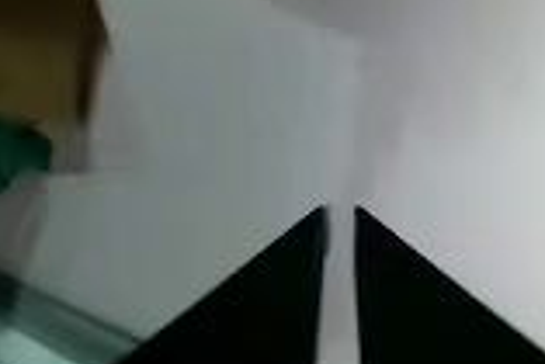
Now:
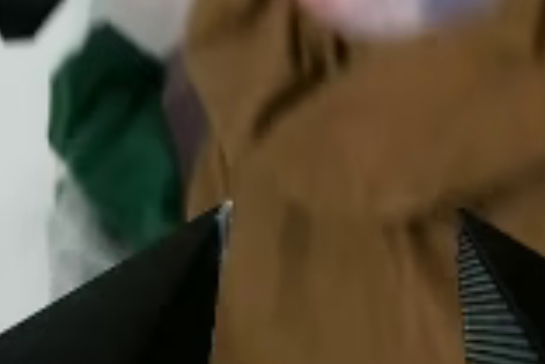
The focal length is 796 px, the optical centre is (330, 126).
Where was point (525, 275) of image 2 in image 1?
on the gripper
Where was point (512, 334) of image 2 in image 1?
on the gripper
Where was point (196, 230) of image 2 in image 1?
on the gripper
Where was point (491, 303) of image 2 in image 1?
on the gripper
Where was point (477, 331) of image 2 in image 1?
on the gripper
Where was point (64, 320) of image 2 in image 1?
on the gripper
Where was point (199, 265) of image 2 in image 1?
on the gripper
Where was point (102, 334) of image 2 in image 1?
on the gripper
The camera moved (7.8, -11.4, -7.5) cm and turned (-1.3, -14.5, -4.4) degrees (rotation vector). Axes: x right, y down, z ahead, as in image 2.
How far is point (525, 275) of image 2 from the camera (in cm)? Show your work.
Same point in image 1: it moves with the camera, so can't triangulate
Estimated depth ≈ 13.1 cm
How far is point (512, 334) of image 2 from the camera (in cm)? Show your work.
Same point in image 1: it moves with the camera, so can't triangulate
Estimated depth ≈ 13.0 cm
